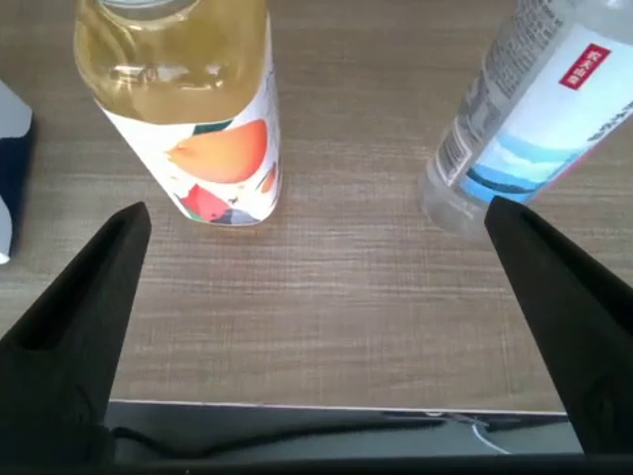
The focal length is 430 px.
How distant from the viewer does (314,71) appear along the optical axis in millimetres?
288

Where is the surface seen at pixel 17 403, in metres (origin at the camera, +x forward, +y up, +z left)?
(0.066, -0.027, 0.049)

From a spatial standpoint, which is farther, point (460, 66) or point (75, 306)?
point (460, 66)

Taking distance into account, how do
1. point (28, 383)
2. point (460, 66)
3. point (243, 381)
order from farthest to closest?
point (460, 66) → point (243, 381) → point (28, 383)

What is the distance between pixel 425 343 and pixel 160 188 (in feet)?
0.570

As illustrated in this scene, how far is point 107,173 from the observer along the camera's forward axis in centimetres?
25.4

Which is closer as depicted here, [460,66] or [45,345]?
[45,345]

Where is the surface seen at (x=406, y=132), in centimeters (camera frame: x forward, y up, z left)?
(27.2, 6.5, -5.6)

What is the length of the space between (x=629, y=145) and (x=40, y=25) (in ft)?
1.353

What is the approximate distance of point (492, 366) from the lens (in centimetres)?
22.4

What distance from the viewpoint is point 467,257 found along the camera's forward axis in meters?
0.245

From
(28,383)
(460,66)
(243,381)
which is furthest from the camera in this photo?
(460,66)

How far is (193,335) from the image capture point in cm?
22.0

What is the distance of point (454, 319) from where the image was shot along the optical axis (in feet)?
0.759

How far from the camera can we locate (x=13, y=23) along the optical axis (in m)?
0.300

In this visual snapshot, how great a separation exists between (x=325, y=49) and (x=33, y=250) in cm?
22.5

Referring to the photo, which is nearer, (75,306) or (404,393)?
(75,306)

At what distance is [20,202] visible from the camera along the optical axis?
0.803 feet

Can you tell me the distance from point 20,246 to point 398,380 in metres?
0.223

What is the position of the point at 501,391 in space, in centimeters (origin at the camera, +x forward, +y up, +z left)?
(22.0, -7.6, -9.1)

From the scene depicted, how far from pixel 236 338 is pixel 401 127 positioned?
162 mm

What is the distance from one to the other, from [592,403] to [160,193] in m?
0.228

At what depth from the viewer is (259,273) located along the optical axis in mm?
235
